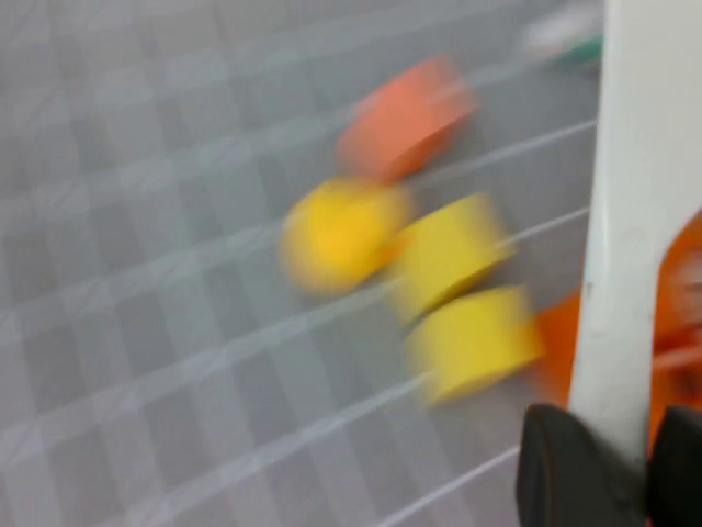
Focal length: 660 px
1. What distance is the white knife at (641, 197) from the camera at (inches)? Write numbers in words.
Four inches
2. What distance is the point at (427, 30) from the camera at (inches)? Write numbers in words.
Fifteen inches
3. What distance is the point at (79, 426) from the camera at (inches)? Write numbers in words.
Eleven inches
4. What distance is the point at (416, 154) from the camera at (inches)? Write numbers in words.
Fourteen inches
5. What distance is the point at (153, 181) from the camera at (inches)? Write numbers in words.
Thirteen inches
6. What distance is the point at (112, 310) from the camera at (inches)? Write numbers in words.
Twelve inches
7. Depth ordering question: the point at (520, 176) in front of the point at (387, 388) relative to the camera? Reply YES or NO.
NO
